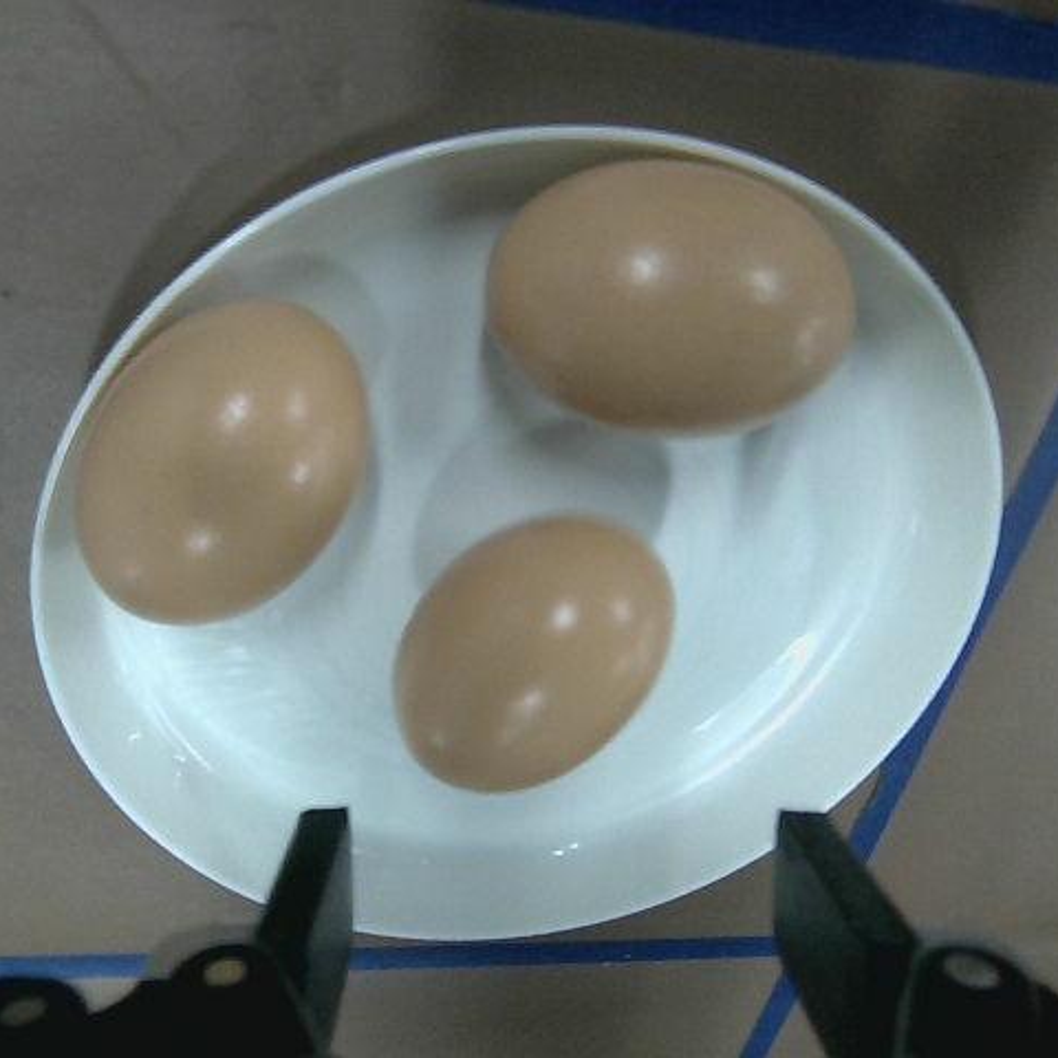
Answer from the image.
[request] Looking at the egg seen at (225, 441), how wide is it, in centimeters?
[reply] About 5.6 cm.
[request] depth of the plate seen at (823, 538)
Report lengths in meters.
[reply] About 0.217 m.
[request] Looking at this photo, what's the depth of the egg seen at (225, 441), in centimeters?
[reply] About 15.3 cm.
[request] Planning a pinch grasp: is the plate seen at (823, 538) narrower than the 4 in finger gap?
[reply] No.
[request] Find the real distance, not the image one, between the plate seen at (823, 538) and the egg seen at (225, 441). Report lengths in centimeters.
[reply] About 13.0 cm.
